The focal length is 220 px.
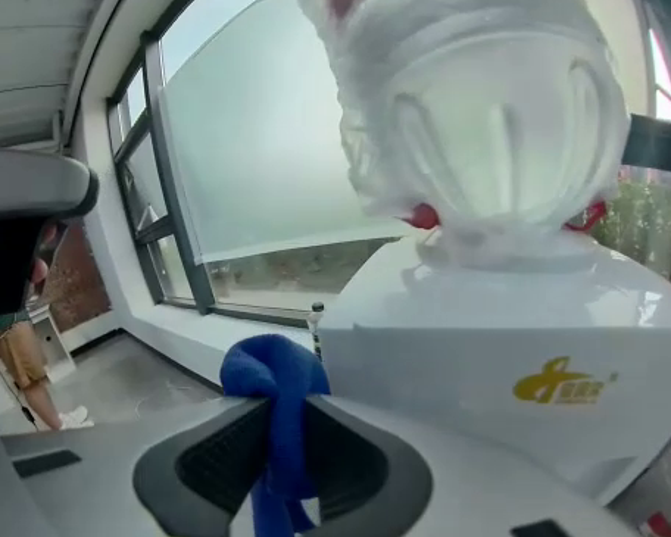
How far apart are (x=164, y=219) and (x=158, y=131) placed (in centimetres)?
63.4

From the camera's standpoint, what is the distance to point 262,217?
1039 mm

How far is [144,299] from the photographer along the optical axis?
67.10 inches

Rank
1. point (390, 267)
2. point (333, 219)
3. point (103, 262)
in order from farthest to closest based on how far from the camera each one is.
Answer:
point (103, 262)
point (333, 219)
point (390, 267)

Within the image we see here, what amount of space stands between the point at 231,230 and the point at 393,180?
117.1 centimetres

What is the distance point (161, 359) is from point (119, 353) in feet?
2.58

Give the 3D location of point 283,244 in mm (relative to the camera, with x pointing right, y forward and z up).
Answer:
(-246, 1037, 115)

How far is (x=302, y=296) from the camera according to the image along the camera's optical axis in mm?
1208

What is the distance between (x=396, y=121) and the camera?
14.3 centimetres

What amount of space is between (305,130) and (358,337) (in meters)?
0.92

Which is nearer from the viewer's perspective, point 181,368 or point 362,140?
point 362,140

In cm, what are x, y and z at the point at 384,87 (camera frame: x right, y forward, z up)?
(3.9, 13.6, 12.6)

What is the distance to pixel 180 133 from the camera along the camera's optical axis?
1098 mm

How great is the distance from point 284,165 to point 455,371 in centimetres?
98.2

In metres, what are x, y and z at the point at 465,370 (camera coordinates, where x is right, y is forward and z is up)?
(0.070, 0.106, -0.051)

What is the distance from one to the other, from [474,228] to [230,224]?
1.22 m

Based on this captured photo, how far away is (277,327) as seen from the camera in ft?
3.44

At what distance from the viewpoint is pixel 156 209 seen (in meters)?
1.49

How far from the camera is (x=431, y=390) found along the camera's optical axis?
116 mm

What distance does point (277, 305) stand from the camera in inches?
50.93

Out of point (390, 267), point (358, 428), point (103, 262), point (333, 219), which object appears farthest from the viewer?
point (103, 262)

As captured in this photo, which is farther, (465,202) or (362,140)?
(362,140)

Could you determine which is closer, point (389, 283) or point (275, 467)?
point (275, 467)
